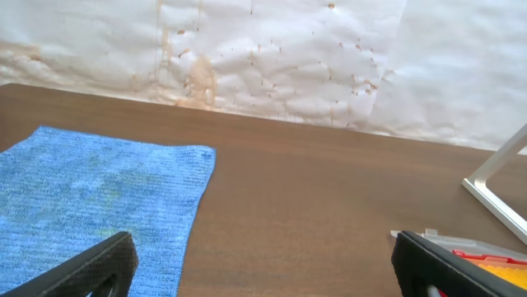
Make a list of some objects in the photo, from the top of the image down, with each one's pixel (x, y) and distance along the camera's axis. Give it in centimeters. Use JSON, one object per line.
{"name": "white metal stand", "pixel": [476, 183], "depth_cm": 47.0}
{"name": "blue towel", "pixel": [62, 193], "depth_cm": 33.1}

